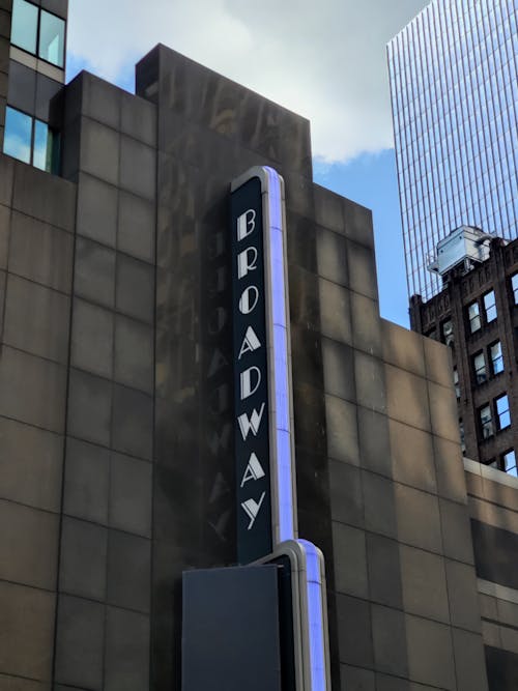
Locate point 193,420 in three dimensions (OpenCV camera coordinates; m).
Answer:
(-1.90, 2.16, 37.97)

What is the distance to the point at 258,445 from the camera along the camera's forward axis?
122 ft

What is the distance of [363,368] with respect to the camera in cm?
4425

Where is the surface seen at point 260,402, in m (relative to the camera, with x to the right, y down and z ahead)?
(0.04, 1.64, 37.72)

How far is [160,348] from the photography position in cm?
3816

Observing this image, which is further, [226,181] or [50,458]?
[226,181]

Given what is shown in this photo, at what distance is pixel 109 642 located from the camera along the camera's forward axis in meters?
33.2

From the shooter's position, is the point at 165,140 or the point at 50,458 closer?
the point at 50,458

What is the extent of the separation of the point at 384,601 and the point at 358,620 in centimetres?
148

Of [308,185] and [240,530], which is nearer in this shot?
[240,530]

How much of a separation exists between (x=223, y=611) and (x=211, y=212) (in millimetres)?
13309

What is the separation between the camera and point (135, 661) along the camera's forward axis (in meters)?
33.5

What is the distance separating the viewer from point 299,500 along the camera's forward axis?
3959 cm

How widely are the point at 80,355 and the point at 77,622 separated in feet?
24.3

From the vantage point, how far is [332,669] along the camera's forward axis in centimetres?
3794

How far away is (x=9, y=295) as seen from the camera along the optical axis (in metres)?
35.3

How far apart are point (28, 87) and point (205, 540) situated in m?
15.2

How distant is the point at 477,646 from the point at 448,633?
1431 mm

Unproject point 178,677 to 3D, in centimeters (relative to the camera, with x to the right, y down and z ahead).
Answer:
(-209, 863, 3416)

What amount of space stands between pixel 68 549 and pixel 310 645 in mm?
6588

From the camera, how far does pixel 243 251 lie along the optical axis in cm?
4044
